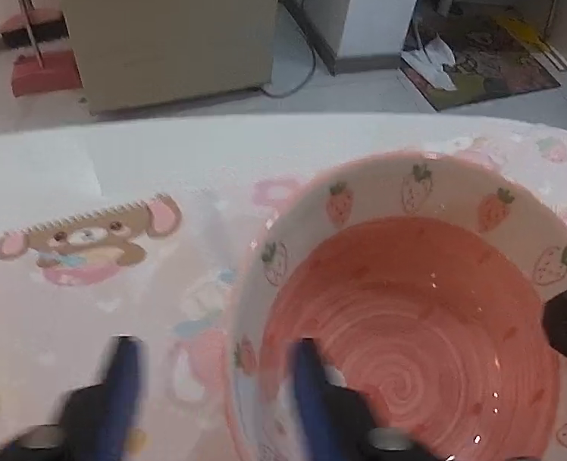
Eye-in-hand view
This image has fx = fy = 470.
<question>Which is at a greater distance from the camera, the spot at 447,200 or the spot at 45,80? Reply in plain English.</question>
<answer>I'd go with the spot at 45,80.</answer>
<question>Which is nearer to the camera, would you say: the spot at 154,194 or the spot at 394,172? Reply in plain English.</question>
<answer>The nearer one is the spot at 394,172.</answer>
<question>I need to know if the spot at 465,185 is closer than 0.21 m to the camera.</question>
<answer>yep</answer>
